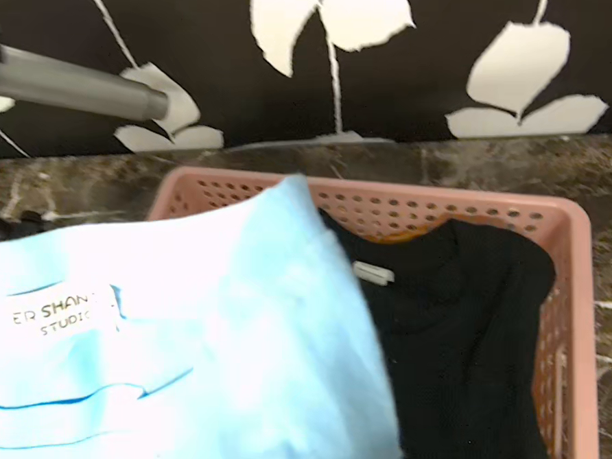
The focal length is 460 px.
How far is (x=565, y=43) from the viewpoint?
1.266 feet

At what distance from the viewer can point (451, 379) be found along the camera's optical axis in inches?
12.72

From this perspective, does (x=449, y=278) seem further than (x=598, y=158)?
No

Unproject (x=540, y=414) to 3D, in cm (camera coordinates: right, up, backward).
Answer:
(15.2, -11.4, -31.1)

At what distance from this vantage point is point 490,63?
40.8cm

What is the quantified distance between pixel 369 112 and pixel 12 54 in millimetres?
314

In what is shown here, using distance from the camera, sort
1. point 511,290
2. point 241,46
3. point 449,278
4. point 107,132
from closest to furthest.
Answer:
point 511,290 < point 449,278 < point 241,46 < point 107,132

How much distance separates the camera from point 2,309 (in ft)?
0.449

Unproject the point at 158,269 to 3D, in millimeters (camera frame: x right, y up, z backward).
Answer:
(-44, -11, -132)

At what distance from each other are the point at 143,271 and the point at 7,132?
0.561 metres

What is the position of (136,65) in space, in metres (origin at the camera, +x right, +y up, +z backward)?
(-0.173, 0.154, -0.460)

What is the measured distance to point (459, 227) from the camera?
339 millimetres

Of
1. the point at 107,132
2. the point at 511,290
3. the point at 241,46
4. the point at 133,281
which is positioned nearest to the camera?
the point at 133,281

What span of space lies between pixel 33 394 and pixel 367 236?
0.310m

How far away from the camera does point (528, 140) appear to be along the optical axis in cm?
45.2

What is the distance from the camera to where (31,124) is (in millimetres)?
550

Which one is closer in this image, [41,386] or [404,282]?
[41,386]

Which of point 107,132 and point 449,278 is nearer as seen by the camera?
point 449,278

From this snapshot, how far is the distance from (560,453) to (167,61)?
43.6 centimetres

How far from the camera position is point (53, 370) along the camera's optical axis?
0.452 feet

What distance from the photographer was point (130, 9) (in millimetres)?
409

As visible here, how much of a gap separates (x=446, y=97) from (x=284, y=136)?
17.3 centimetres

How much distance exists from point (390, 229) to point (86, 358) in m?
0.297
